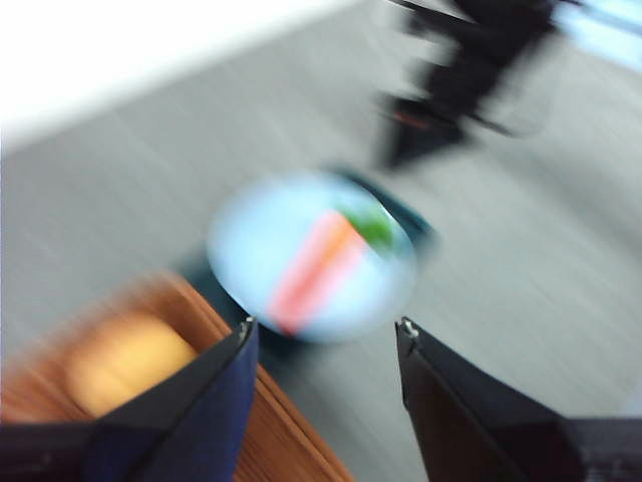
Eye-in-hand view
The distance of the plate seen at (247, 252) from the carrot seen at (316, 267) is about 8.1 centimeters.
From the camera's viewpoint, the farther of the carrot seen at (316, 267) and the spot at (93, 134) is the spot at (93, 134).
In camera coordinates, the plate seen at (247, 252) has a depth of 51.1 centimeters.
